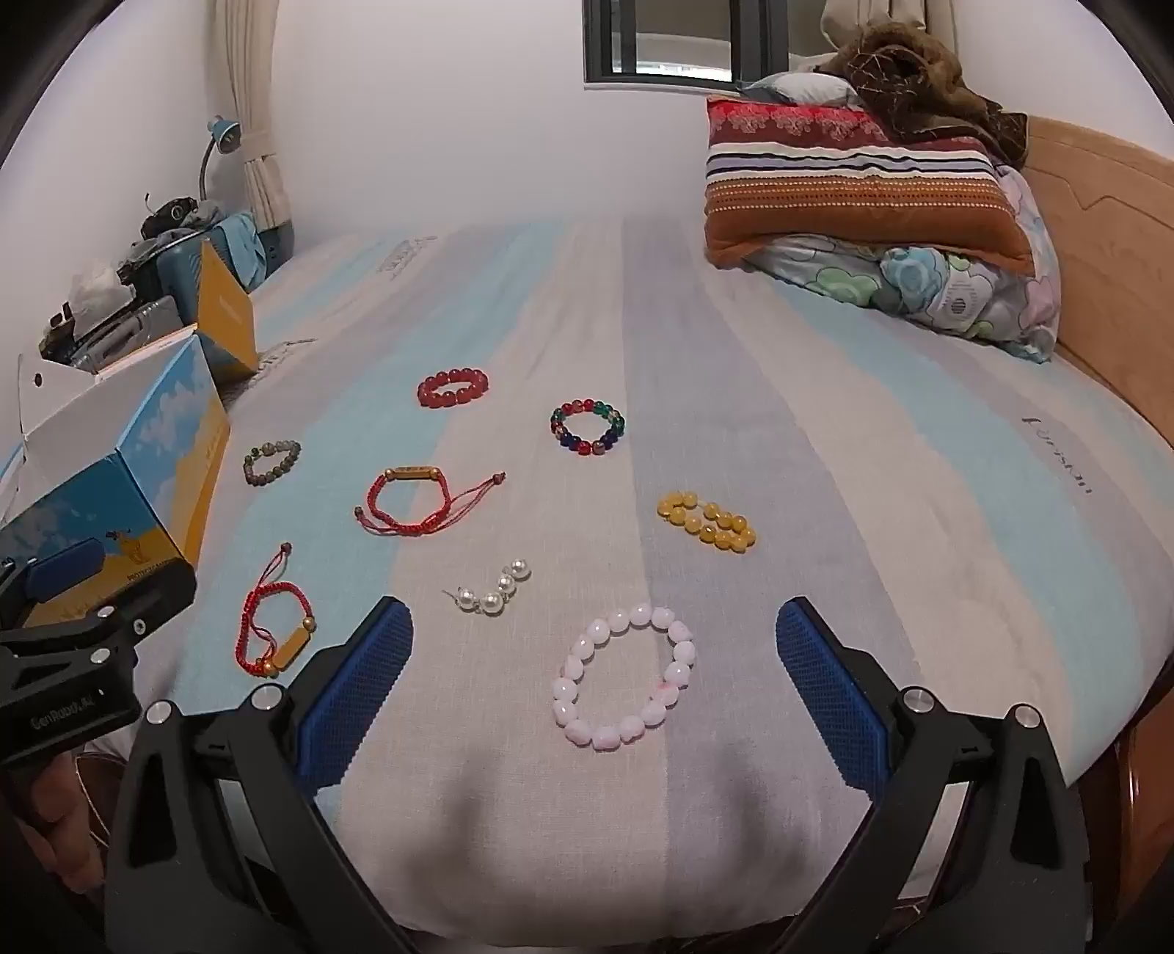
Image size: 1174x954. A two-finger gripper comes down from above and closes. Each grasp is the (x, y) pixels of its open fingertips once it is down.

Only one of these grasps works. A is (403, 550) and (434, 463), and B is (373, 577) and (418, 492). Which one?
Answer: A

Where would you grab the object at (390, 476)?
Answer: [[351, 503], [466, 497]]

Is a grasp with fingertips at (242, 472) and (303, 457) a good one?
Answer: Yes

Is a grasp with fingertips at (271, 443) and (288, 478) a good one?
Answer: Yes

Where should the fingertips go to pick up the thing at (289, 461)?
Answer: [[241, 467], [305, 463]]

